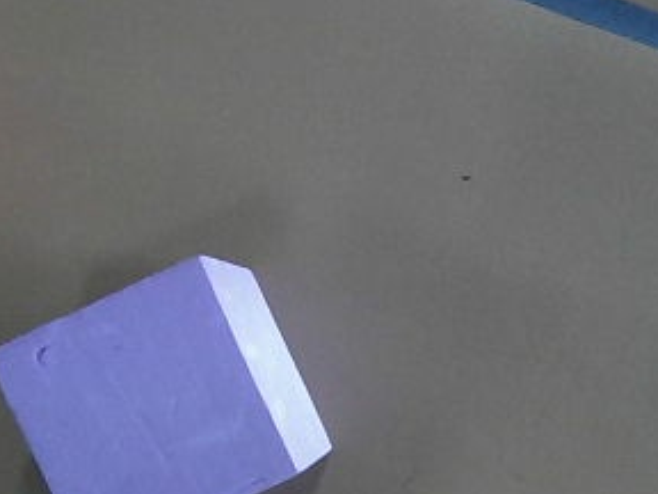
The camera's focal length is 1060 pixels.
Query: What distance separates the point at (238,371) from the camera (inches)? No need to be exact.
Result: About 10 in.
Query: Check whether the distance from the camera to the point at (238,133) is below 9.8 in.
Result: No.
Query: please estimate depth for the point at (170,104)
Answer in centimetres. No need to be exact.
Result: About 33 cm.
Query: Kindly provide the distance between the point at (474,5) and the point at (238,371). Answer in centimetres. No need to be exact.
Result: About 13 cm.
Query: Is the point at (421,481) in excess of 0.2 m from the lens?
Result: Yes.
